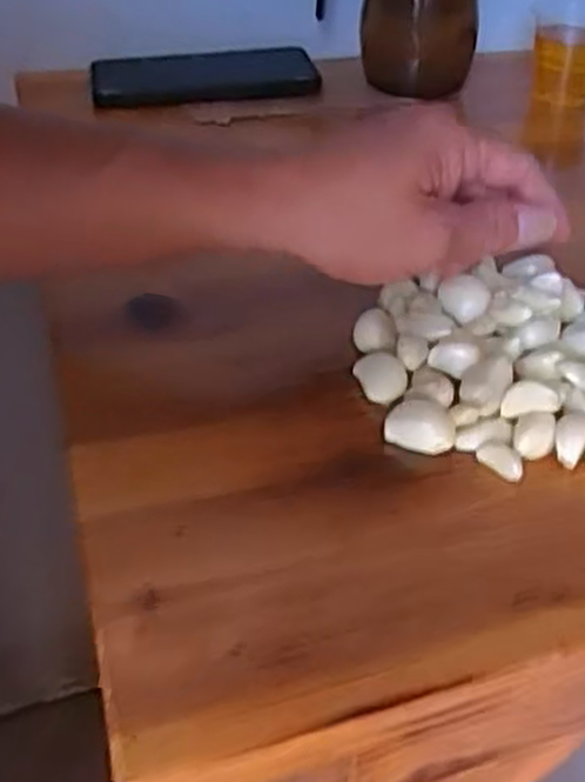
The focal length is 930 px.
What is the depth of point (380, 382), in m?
0.394
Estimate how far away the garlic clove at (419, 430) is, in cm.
38.0
